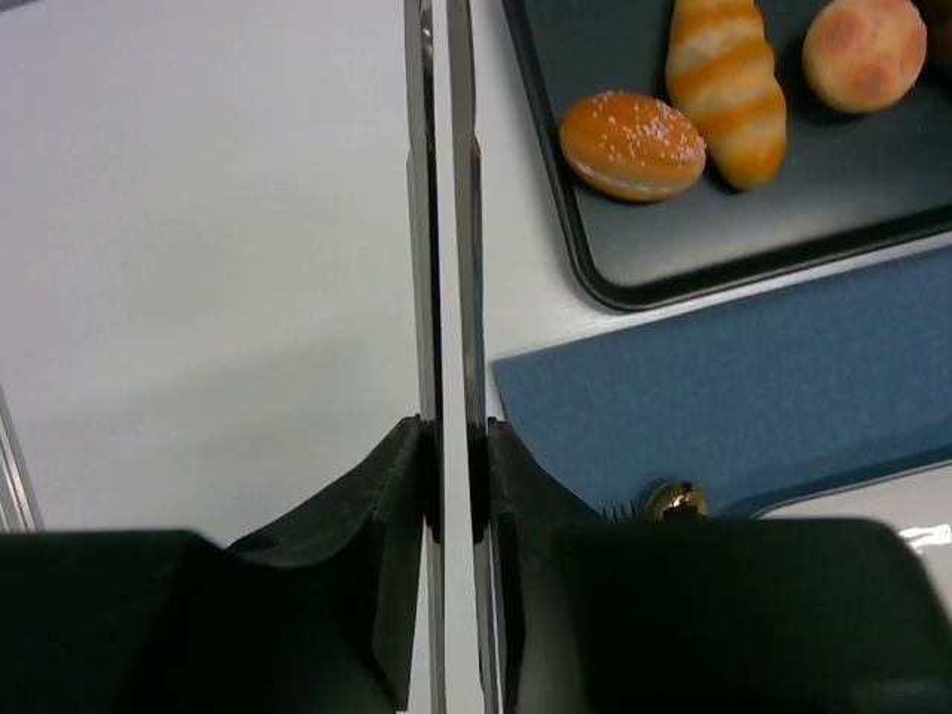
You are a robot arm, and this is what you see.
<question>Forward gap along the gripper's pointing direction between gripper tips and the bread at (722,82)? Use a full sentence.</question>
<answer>The forward distance from the fingertips along the gripper's pointing direction to the bread at (722,82) is 23.9 cm.</answer>
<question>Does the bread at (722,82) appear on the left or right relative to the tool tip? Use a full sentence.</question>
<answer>The lateral correction needed for the bread at (722,82) is to the right.</answer>
